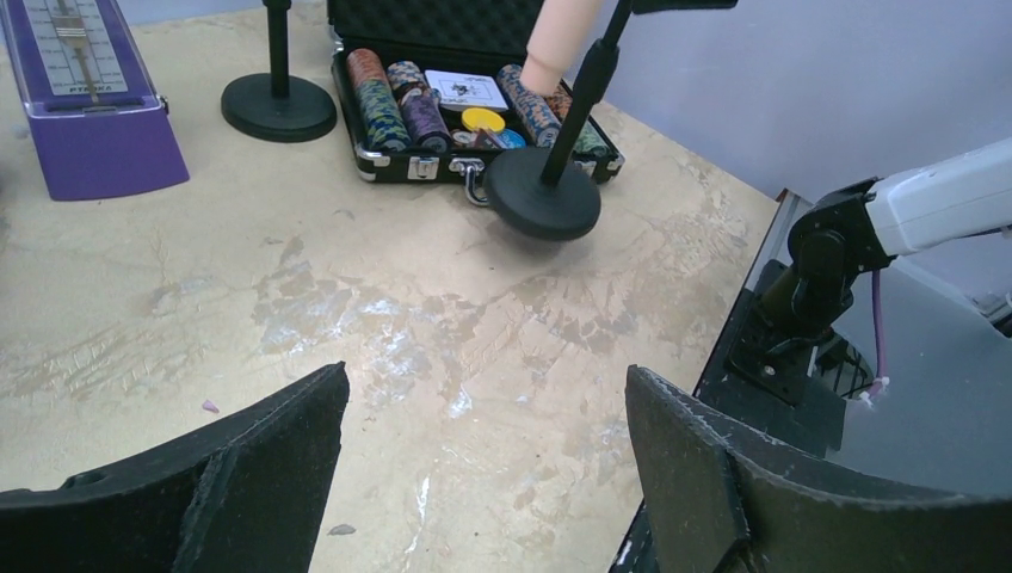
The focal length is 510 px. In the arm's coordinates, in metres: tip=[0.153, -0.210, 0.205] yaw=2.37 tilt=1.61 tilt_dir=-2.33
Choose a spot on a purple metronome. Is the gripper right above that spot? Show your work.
Purple metronome: at (106, 148)
Going straight down, the gripper lands at: (407, 571)
Offset right in the picture ≈ -0.265 m
Offset up in the picture ≈ 0.253 m
Picture right, in the arm's axes = (cos(yaw), sin(yaw)) = (cos(2.37), sin(2.37)) = (-0.717, 0.697)
Picture up, in the arm's axes = (-sin(yaw), cos(yaw)) = (-0.697, -0.717)
Move = offset right × picture right + offset up × picture up = -0.265 × (-0.717, 0.697) + 0.253 × (-0.697, -0.717) = (0.014, -0.366) m
Goal = tip + move = (0.153, -0.210) + (0.014, -0.366) = (0.167, -0.576) m
Distance to move = √(0.014² + (-0.366)²) = 0.366 m
Lined up (within 0.02 m)? 0.366 ≥ 0.02, so no
